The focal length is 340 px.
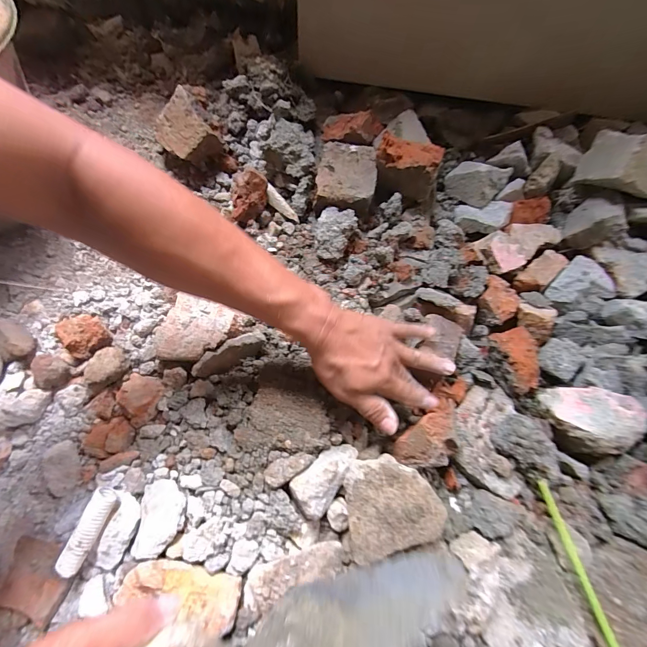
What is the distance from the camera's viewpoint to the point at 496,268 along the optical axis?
16.27 inches

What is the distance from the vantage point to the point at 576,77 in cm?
72.6

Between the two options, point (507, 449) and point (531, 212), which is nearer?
point (507, 449)

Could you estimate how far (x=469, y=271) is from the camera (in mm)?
413

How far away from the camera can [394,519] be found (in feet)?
1.012

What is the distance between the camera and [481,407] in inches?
14.99

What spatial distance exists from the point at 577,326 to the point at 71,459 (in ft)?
1.912

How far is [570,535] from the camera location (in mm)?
316

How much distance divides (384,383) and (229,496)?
18.9cm

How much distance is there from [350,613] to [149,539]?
19.0 centimetres

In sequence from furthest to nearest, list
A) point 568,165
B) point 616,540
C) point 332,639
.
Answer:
point 568,165 > point 616,540 > point 332,639

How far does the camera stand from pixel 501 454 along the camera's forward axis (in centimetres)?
34.9

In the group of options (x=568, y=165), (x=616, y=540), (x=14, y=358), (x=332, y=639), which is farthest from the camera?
(x=568, y=165)

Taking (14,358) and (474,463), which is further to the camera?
(14,358)

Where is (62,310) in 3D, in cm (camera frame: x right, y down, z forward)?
(-32.9, -1.7, 42.7)

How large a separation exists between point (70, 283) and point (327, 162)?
36.6cm

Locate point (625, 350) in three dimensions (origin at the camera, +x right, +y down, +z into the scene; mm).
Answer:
(346, 30, 388)

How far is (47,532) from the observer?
1.073ft

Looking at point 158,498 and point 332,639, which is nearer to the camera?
point 332,639

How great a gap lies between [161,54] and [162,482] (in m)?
0.652

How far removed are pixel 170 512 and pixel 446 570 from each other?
0.799 ft

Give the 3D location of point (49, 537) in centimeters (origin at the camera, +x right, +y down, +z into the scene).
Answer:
(-26.2, 20.4, 32.4)

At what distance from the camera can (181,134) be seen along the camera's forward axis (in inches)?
17.78
